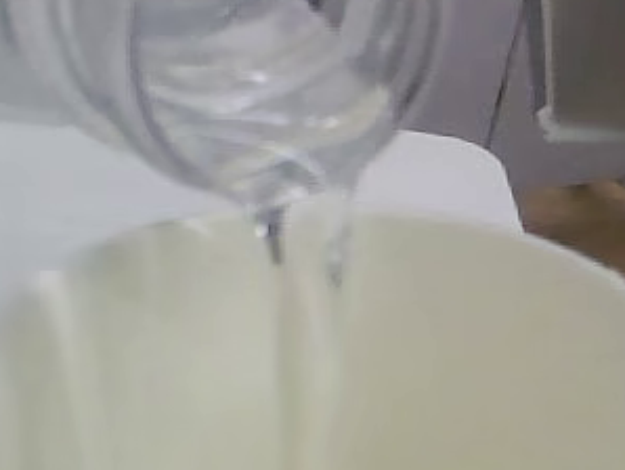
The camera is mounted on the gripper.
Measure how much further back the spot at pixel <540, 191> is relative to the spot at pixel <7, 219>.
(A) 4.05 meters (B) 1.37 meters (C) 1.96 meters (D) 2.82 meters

(C)

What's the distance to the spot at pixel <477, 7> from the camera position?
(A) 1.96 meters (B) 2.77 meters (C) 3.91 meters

(A)

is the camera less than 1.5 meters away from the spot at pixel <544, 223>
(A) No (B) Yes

(A)

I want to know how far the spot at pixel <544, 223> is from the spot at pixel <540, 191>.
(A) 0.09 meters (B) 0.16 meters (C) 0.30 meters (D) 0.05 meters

(B)

